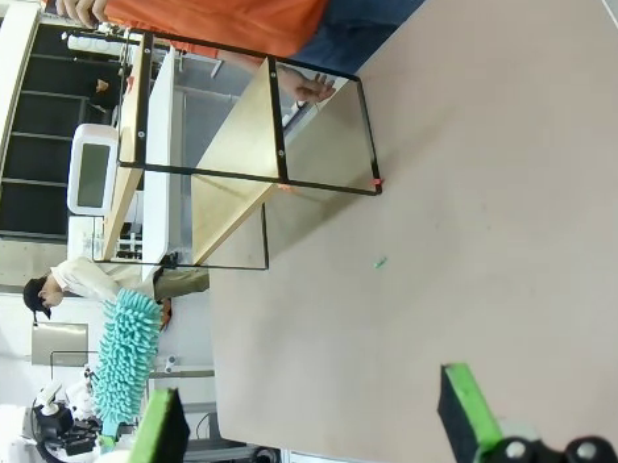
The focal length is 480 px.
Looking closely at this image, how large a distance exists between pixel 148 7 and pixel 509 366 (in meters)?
0.768

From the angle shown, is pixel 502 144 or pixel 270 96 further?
pixel 270 96

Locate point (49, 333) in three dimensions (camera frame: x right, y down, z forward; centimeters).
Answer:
(-341.6, 133.7, 547.1)

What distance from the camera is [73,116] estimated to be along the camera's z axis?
6203 mm

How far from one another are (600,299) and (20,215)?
6725 millimetres

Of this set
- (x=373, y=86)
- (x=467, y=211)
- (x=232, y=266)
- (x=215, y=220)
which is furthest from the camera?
(x=232, y=266)

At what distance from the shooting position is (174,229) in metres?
2.192

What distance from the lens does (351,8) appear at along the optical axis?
794 millimetres

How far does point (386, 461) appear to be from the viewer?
1.963 feet

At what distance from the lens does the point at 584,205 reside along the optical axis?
0.384 metres

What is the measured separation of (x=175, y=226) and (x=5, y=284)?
182.22 inches

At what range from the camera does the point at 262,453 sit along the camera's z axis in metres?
2.370

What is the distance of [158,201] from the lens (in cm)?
224.3

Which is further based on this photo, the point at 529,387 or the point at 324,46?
the point at 324,46

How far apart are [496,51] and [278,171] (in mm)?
303

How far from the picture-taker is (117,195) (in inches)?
24.82

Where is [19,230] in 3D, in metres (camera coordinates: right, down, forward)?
(-3.929, -0.025, 5.575)

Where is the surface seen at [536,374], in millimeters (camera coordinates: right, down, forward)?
(225, 139, 412)

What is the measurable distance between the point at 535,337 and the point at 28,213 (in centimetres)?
665.6

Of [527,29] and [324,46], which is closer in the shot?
[527,29]

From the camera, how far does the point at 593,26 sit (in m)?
0.369

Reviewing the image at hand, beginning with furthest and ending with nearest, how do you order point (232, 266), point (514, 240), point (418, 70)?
point (232, 266), point (418, 70), point (514, 240)

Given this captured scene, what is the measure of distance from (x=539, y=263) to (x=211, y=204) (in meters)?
0.574
